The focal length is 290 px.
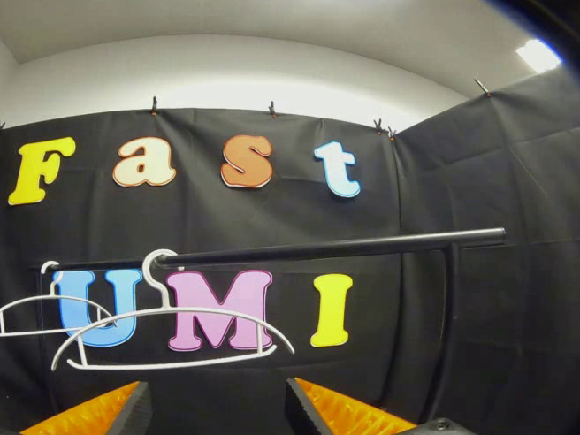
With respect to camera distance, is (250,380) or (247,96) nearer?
(250,380)

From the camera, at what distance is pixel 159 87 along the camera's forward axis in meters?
1.07

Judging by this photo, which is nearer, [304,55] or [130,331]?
[130,331]

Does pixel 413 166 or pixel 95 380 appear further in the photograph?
pixel 413 166

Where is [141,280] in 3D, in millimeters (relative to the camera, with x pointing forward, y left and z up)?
(773, 462, -220)

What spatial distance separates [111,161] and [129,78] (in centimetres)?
53.0

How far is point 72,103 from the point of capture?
0.84 m

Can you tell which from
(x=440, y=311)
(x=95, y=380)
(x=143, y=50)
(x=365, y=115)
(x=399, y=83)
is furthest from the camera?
(x=399, y=83)

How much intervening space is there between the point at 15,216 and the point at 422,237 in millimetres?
1130

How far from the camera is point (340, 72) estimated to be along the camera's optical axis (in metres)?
1.73

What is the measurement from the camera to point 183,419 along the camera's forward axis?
0.67 metres

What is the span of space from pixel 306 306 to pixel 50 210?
3.244ft

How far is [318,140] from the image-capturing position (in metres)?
1.25

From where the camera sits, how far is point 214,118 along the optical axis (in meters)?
1.10

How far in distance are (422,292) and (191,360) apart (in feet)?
3.06

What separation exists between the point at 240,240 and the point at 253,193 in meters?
0.21

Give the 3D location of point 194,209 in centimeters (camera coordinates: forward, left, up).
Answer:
(92.5, 32.4, 3.7)

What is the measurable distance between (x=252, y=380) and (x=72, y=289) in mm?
707

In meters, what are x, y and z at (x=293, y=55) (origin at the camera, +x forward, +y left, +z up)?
(1.604, -0.115, 1.224)

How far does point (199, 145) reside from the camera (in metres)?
1.03

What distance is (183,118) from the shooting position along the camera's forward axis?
1043mm

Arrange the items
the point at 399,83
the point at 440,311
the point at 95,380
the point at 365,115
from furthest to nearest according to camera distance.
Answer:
the point at 399,83
the point at 365,115
the point at 440,311
the point at 95,380

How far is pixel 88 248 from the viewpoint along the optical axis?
74.0 cm
